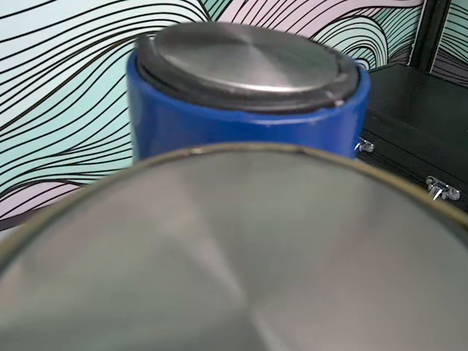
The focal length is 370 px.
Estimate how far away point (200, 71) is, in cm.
8.4
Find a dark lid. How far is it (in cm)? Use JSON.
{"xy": [220, 65], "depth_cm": 8.7}
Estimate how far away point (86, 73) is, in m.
0.383
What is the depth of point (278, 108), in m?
0.077
